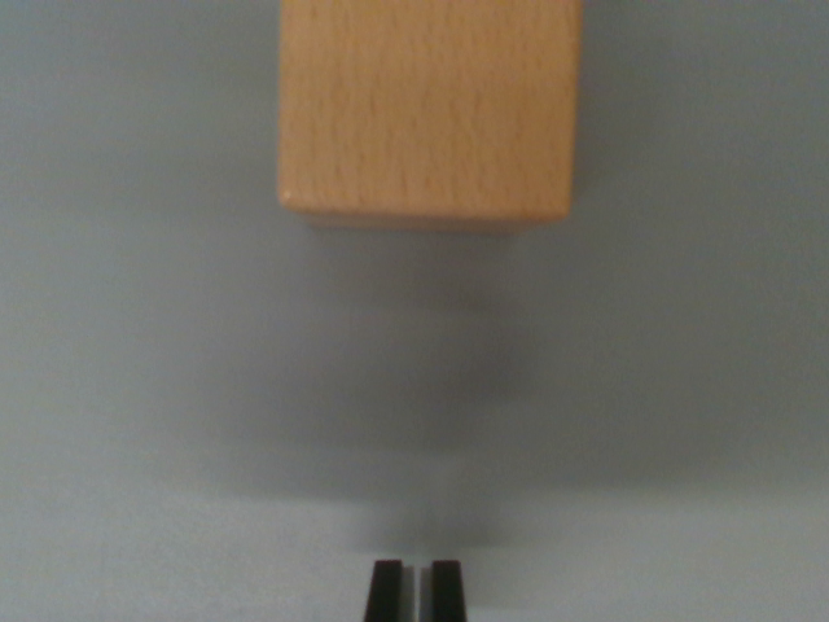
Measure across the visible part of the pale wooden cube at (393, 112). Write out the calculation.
True size ≈ 4.3 cm
Endpoints: (279, 112), (575, 112)
Size in the image = 575 − 279 = 296 px
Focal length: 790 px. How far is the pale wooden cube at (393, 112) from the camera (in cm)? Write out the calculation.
Depth = focal length × true size ÷ size in the image = 790 × 4.3 ÷ 296 = 11.5 cm
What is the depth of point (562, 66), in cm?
11.6
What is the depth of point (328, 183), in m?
0.12
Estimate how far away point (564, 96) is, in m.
0.12
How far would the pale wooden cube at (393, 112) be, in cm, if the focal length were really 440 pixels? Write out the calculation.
Depth = focal length × true size ÷ size in the image = 440 × 4.3 ÷ 296 = 6.4 cm
